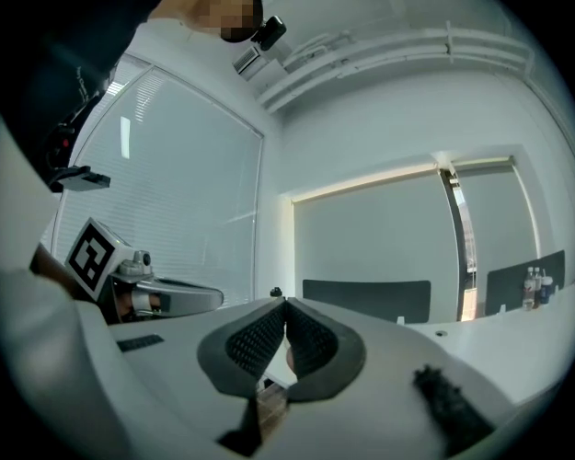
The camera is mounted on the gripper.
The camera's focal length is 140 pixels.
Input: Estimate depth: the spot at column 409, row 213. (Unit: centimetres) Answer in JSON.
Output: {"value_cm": 79.5}
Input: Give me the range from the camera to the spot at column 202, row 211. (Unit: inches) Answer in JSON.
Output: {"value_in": 31.3}
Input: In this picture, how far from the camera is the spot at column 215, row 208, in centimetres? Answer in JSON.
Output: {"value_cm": 86.4}
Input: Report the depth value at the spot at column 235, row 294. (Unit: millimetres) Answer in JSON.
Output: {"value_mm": 882}
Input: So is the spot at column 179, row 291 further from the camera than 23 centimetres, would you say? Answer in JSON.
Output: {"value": false}
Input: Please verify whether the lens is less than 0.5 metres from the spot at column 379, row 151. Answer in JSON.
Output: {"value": false}
